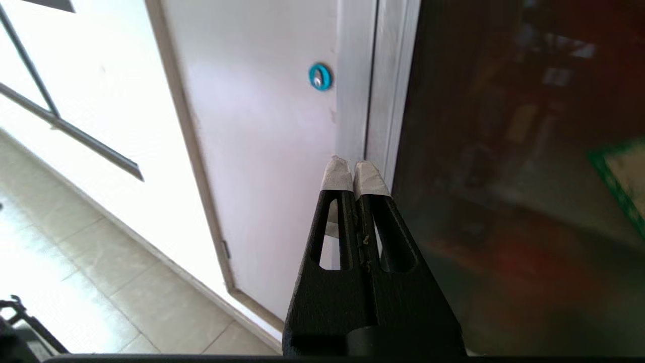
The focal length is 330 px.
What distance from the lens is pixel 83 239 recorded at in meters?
1.90

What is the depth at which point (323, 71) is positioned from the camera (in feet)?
1.91

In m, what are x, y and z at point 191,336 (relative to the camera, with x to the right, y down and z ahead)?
(-0.590, 0.687, 1.437)

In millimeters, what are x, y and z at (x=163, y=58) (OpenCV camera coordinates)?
(-419, -323, 839)

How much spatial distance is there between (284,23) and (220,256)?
38.10 inches

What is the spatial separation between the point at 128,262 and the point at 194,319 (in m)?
0.57

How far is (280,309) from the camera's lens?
1.24m

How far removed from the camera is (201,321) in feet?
4.88

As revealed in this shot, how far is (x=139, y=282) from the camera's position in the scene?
5.433 ft

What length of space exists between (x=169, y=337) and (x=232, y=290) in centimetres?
36.6

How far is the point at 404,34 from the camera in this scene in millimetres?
250

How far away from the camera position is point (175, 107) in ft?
2.98

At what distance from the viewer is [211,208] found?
45.27 inches

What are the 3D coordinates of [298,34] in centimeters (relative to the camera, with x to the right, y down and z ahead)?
(-4.6, -26.6, 58.2)

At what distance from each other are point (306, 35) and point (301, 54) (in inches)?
1.46

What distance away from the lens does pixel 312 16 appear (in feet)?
1.80
